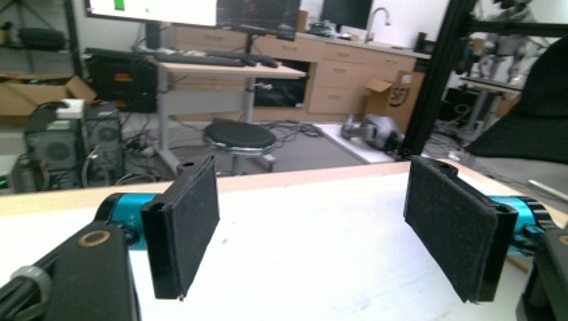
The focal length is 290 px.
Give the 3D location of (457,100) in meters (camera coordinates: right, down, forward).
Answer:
(2.131, -0.735, 3.556)

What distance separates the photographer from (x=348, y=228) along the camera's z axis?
0.368 m

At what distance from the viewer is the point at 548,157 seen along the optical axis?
0.931 feet

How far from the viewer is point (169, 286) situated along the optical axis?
74 millimetres

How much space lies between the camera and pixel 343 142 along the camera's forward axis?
259.1 centimetres

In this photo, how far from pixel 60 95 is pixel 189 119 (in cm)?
92.5

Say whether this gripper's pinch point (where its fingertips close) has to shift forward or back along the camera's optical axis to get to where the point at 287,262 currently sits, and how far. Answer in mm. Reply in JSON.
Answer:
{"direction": "forward", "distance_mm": 184}

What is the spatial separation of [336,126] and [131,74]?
1.980m

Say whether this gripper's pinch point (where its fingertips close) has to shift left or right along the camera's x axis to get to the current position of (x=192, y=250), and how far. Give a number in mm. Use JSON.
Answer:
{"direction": "left", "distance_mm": 35}

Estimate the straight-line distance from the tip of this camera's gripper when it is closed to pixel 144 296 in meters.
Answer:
0.205

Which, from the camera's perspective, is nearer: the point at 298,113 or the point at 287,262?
the point at 287,262

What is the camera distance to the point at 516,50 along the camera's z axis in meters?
3.293

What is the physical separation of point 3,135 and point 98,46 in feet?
3.886

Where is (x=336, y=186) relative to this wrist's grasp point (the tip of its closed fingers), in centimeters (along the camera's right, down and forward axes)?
(7.4, 3.4, 35.2)

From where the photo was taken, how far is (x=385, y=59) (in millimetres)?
3246

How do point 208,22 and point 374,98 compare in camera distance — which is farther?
point 374,98

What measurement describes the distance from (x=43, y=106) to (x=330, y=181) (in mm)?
1534

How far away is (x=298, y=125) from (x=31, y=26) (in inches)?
95.61

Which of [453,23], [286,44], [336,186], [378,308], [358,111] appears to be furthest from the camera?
[358,111]

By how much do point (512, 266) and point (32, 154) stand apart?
1564 mm

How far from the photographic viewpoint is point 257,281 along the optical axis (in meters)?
0.269

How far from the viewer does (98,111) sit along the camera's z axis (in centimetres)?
150.2

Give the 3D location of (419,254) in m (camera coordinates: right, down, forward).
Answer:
(0.159, 0.111, 0.339)

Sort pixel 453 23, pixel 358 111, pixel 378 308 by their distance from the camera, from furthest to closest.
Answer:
1. pixel 358 111
2. pixel 453 23
3. pixel 378 308

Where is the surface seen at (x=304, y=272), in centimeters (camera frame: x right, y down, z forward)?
(2.0, 11.1, 28.9)

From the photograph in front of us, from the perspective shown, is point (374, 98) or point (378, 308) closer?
point (378, 308)

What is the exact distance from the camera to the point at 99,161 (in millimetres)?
1468
